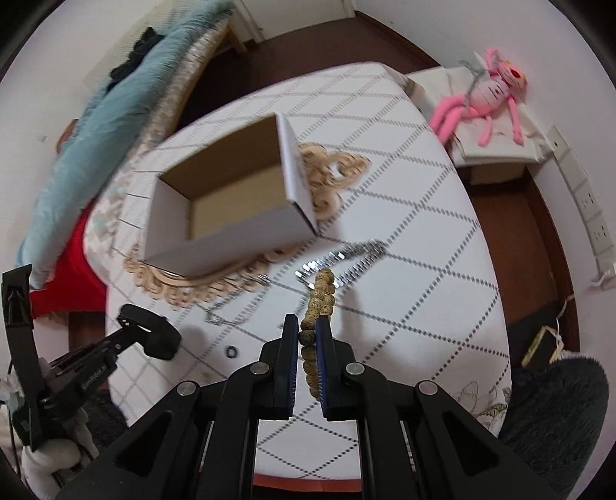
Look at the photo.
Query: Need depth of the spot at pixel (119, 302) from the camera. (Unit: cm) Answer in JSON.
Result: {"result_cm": 30.0}
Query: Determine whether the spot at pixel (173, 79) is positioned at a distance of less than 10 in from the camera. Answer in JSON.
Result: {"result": false}
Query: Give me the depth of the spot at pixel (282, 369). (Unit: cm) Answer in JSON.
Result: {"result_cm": 7.6}
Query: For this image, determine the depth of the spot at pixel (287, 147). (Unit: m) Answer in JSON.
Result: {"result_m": 0.180}
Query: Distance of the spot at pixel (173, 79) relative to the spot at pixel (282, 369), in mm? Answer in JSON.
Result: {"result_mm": 970}
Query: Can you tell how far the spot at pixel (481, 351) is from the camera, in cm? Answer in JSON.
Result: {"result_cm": 15.1}
